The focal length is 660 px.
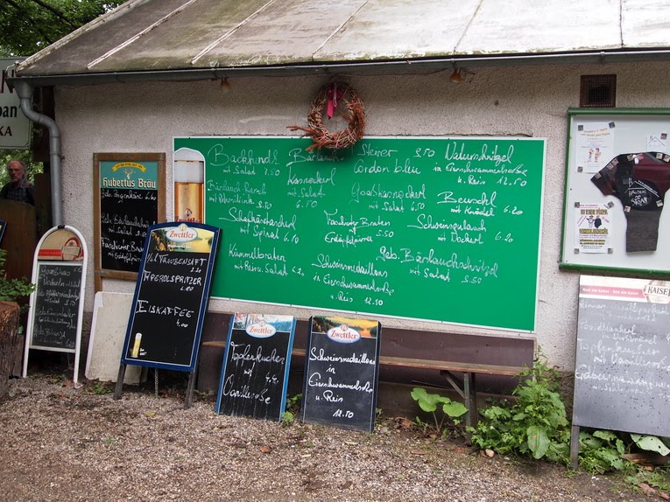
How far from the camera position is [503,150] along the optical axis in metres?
4.81

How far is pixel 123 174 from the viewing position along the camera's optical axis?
604 centimetres

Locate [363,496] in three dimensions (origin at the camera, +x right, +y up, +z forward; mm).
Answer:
(173, -1473, 3966)

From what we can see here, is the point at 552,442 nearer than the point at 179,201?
Yes

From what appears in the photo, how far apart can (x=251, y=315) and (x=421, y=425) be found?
1605 millimetres

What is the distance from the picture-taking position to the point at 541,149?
4709 millimetres

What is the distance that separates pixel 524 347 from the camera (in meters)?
4.83

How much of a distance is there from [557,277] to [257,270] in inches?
95.4

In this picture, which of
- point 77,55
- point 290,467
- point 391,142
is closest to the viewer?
point 290,467

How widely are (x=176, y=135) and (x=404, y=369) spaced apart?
283 cm

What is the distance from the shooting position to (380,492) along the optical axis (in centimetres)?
401

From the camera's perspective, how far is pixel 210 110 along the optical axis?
224 inches

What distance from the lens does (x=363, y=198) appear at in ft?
17.2

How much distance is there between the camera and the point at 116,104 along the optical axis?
604cm

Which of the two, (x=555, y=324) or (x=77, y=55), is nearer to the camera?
(x=555, y=324)

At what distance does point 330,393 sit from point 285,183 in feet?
5.77

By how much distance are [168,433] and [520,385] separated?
258cm

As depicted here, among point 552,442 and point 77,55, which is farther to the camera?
point 77,55

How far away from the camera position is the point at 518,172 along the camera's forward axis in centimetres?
478

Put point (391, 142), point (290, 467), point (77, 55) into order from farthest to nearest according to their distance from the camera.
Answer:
point (77, 55) > point (391, 142) > point (290, 467)

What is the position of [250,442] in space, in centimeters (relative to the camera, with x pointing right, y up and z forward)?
(-61, -137, 473)

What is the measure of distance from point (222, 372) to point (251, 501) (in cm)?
157

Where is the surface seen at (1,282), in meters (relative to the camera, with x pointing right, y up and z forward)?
(-3.12, -0.30, 6.10)
